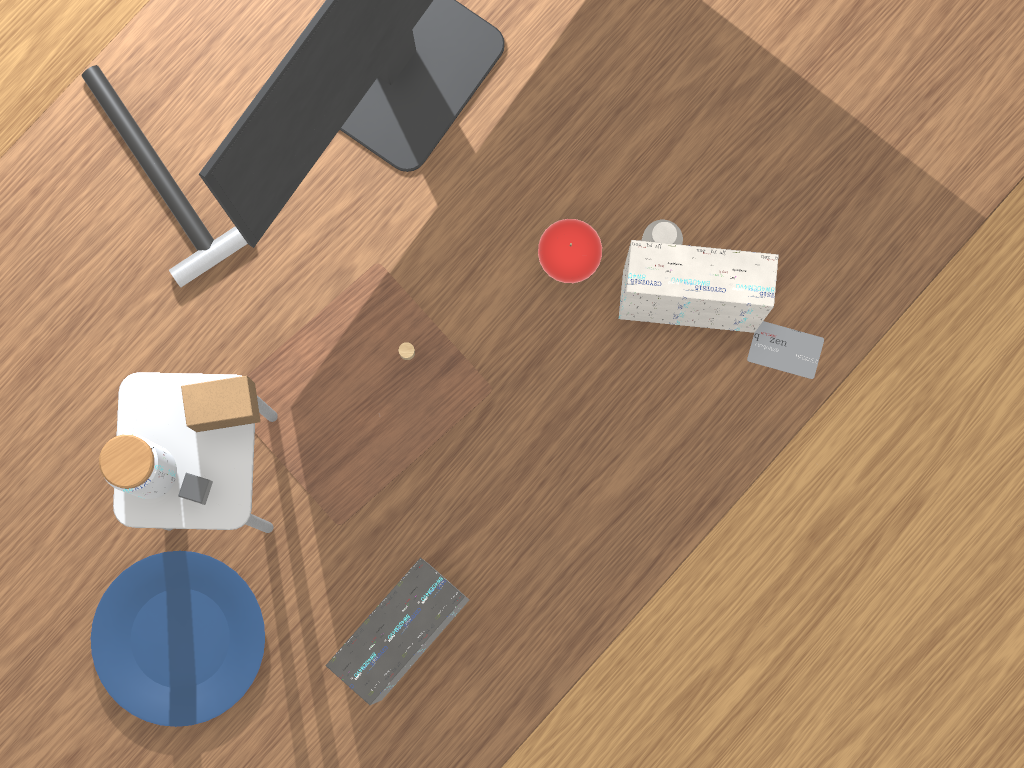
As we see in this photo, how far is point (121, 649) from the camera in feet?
8.381

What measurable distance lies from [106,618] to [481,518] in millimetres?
473

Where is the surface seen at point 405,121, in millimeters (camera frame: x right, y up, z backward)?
(-134, 330, -2630)

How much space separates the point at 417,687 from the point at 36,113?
150.5cm

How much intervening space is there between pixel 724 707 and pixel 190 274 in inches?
52.34

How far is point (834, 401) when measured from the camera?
11.556 ft

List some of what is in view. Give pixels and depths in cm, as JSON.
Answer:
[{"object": "card", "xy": [786, 349], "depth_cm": 260.1}, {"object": "box", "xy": [697, 286], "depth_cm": 240.0}]

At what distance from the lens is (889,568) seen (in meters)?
3.488

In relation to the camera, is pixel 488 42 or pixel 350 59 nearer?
pixel 350 59

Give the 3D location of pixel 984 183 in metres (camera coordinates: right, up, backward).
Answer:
(0.593, 0.252, -2.625)

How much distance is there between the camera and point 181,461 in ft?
7.572

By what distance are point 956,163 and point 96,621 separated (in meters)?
1.209

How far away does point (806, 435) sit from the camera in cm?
351.6

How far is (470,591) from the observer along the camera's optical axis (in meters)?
2.569

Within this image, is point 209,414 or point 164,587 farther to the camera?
point 164,587

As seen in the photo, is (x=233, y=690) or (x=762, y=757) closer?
(x=233, y=690)

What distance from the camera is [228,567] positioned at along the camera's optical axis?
2553 mm

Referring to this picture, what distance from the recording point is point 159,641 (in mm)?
2560
